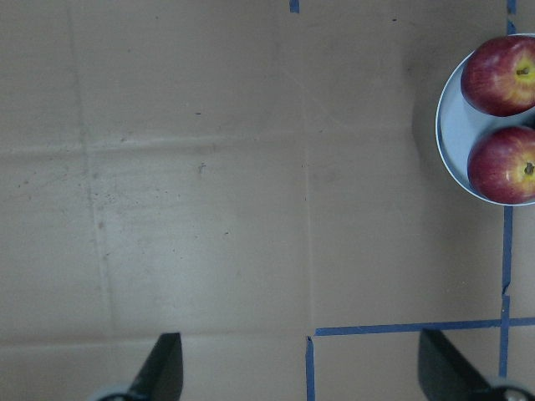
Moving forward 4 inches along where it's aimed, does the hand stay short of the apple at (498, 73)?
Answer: yes
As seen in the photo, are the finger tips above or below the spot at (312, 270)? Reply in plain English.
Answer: The finger tips appear below the spot at (312, 270) in the photo.
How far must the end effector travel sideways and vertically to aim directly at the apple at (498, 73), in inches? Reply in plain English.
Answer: Before approaching the apple at (498, 73), the arm must first move 7.9 inches to the right and 6.2 inches up.
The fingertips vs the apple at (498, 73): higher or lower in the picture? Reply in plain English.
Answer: In the picture, the fingertips appear lower than the apple at (498, 73).
